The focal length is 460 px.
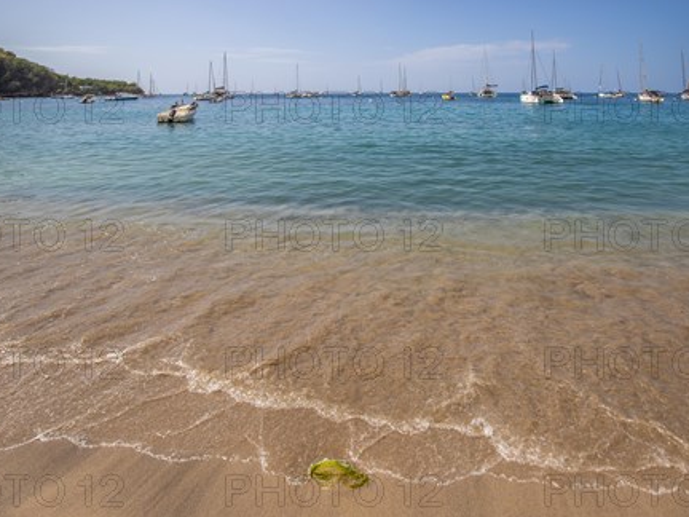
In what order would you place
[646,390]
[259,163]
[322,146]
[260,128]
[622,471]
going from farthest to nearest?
[260,128] > [322,146] > [259,163] > [646,390] > [622,471]

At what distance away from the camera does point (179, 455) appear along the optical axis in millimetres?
4051

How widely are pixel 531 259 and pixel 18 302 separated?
863cm

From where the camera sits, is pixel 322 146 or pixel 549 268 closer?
pixel 549 268

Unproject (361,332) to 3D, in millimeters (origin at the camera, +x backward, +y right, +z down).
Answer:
(-6087, 234, 990)

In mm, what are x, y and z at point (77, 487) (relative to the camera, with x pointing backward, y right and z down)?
(-3735, -2094, 1809)

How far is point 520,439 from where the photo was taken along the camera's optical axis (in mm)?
3969

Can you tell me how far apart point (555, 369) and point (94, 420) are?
482cm

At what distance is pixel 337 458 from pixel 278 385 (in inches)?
52.1

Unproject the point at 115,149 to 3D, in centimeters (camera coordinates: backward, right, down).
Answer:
(-3028, -1413, -674)

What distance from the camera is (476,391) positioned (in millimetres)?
4699

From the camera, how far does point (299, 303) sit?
23.1 feet

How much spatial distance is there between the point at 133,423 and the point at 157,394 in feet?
1.47

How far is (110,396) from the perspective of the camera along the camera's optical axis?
16.1ft

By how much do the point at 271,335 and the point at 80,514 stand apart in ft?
9.56

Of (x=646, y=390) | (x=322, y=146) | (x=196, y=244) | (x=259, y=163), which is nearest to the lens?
(x=646, y=390)

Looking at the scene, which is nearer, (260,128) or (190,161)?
(190,161)

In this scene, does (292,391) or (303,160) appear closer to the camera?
(292,391)

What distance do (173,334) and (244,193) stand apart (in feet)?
34.1

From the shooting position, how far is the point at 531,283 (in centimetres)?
753

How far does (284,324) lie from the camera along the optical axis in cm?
637

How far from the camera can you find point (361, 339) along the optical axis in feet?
19.4

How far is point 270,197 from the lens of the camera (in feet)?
50.9
